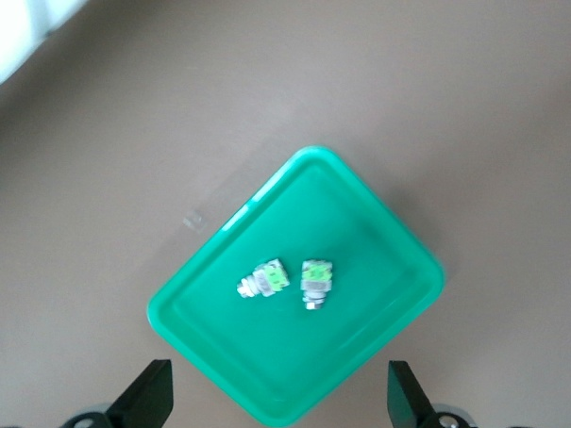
**Question:** how to center the jaws on the tray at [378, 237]? left or right, up or down, how much
Reply in plain English.
**Answer:** 4.3 inches right and 1.0 inches up, then it's aligned.

**Question:** Tell me the along-axis distance from the gripper's tips to the tray. Reply in plain English.
**Answer:** It's 12.8 inches.

